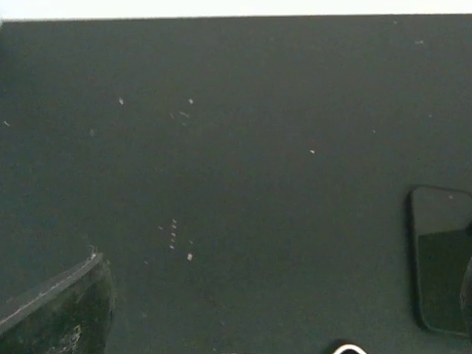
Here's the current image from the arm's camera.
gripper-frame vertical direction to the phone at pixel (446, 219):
Down.
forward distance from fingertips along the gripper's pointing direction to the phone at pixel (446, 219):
25.1 cm.
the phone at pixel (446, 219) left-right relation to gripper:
Right.
